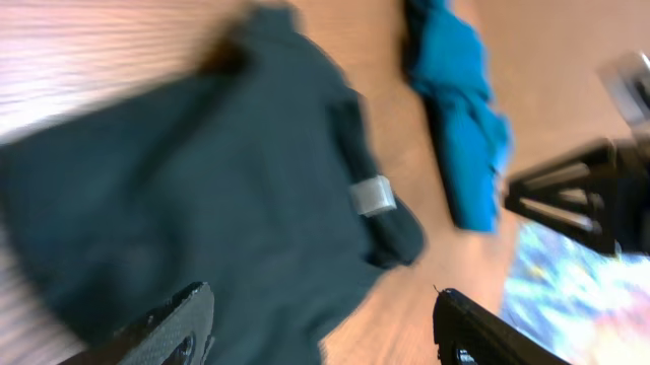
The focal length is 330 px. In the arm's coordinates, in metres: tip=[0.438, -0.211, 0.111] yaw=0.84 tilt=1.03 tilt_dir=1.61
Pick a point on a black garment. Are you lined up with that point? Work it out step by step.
Black garment: at (181, 189)
Spot straight below the gripper: (167, 276)
Offset right in the picture ≈ 0.000 m
Offset up in the picture ≈ 0.042 m
Picture right, in the arm's axes = (cos(yaw), sin(yaw)) = (cos(0.84), sin(0.84)) = (0.667, 0.745)
Picture up, in the arm's axes = (-sin(yaw), cos(yaw)) = (-0.745, 0.667)
Move = offset right · picture right + offset up · picture up = 0.000 · (0.667, 0.745) + 0.042 · (-0.745, 0.667) = (-0.031, 0.028) m
Target = tip + move = (0.438, -0.211) + (-0.031, 0.028) = (0.407, -0.183) m
Length of the move = √((-0.031)² + 0.028²) = 0.042 m
Lined up (within 0.02 m)? 0.042 ≥ 0.02, so no
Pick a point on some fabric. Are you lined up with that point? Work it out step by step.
Fabric: at (470, 131)
Spot straight below the gripper: (167, 276)
Offset right in the picture ≈ 0.402 m
Offset up in the picture ≈ 0.179 m
Picture right, in the arm's axes = (cos(yaw), sin(yaw)) = (cos(0.84), sin(0.84)) = (0.667, 0.745)
Picture up, in the arm's axes = (-sin(yaw), cos(yaw)) = (-0.745, 0.667)
Move = offset right · picture right + offset up · picture up = 0.402 · (0.667, 0.745) + 0.179 · (-0.745, 0.667) = (0.135, 0.419) m
Target = tip + move = (0.438, -0.211) + (0.135, 0.419) = (0.573, 0.208) m
Length of the move = √(0.135² + 0.419²) = 0.440 m
Lined up (within 0.02 m)? 0.440 ≥ 0.02, so no
